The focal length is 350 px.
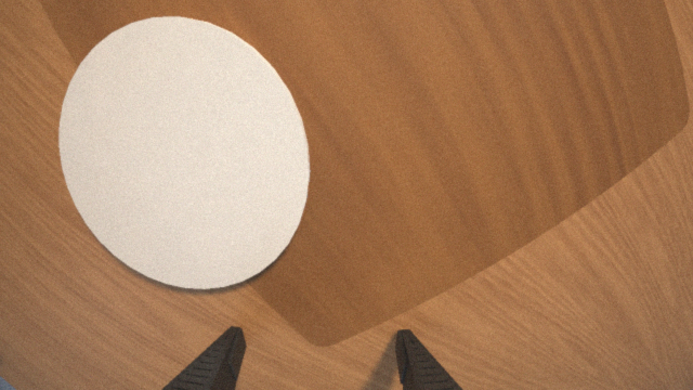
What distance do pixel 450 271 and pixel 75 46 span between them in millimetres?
162

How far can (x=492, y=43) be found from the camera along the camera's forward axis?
92mm

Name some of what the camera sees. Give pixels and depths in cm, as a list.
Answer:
- coaster (184,152): 10.1 cm

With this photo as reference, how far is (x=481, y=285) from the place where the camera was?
129 millimetres

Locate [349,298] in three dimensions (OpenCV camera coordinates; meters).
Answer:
(0.001, 0.040, 0.130)

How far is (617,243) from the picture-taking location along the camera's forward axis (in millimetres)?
123

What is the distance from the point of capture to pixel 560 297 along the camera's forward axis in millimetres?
134

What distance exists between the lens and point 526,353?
0.15m

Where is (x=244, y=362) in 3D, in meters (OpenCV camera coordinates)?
(-0.049, 0.080, 0.147)

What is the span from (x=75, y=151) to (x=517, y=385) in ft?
0.79

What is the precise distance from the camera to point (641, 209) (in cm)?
11.6

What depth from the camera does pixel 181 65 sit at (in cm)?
9.0

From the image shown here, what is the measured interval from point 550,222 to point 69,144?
183 mm

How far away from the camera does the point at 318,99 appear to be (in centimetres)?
9.9
